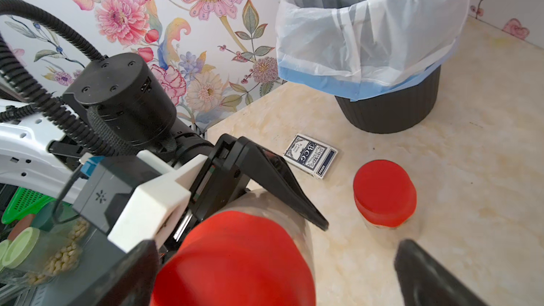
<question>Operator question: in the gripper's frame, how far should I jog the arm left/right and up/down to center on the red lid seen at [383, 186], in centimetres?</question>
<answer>12.4 to the right, then 10.8 down</answer>
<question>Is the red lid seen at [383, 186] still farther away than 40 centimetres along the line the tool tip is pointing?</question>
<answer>no</answer>
